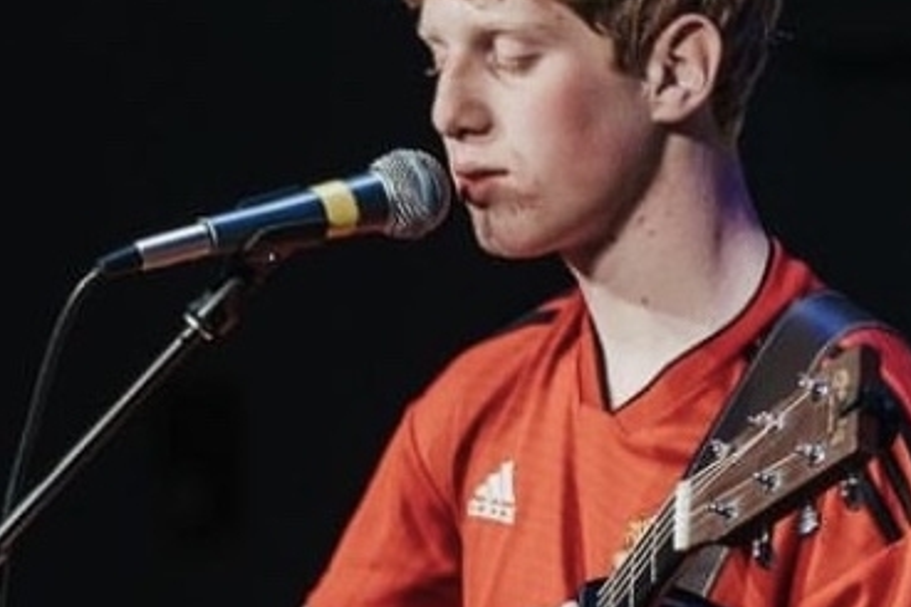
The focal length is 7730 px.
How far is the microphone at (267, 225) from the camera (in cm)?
548.4
